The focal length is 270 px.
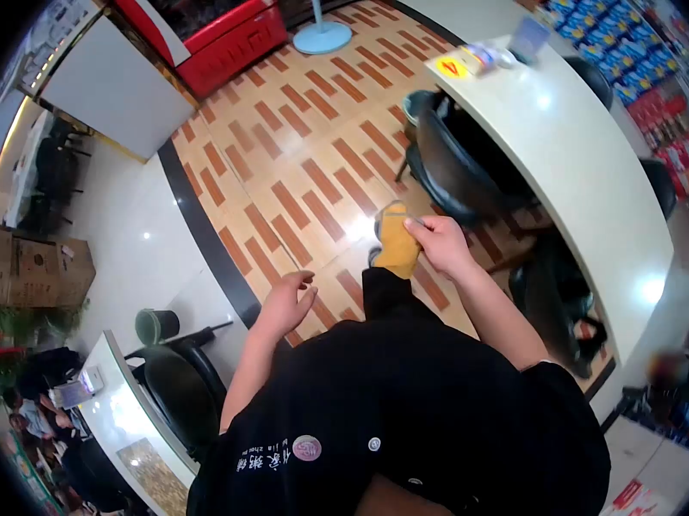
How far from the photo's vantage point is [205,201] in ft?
4.804

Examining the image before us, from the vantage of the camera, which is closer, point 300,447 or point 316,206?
point 300,447

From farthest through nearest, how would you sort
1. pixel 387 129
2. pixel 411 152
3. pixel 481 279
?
pixel 387 129
pixel 411 152
pixel 481 279

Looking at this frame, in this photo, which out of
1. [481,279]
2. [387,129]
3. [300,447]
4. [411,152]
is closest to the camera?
[300,447]

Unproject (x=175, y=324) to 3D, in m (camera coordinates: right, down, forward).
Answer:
(-1.106, 0.422, 1.431)

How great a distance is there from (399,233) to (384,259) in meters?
0.051

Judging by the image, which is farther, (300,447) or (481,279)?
(481,279)

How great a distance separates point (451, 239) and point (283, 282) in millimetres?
268

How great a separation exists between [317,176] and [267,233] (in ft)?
1.343

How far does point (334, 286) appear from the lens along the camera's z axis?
1.334 metres

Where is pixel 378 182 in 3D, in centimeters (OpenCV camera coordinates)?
(17.8, -39.5, 134.5)

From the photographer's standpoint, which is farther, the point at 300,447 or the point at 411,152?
the point at 411,152

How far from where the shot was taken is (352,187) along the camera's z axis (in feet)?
4.434

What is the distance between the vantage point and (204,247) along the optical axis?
2375 mm

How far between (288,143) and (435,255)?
4.346ft

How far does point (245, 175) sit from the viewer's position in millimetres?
1463

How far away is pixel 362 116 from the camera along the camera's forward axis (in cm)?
138.6

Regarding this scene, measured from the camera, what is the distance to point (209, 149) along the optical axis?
1507 millimetres

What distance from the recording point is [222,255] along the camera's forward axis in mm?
2146

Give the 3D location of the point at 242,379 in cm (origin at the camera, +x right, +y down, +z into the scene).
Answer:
(-16.5, 19.3, 37.0)

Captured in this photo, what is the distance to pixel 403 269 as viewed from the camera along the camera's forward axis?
41.5 cm

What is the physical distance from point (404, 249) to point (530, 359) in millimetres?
253

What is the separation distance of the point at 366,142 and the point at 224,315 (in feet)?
4.145
